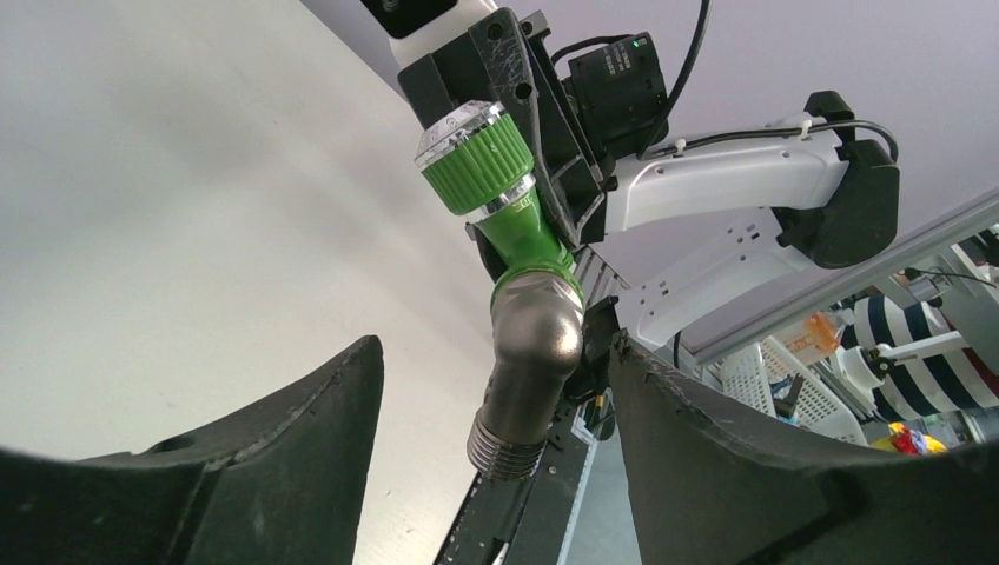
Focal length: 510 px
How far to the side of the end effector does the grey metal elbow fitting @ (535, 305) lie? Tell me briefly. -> It comes to 10 mm right.
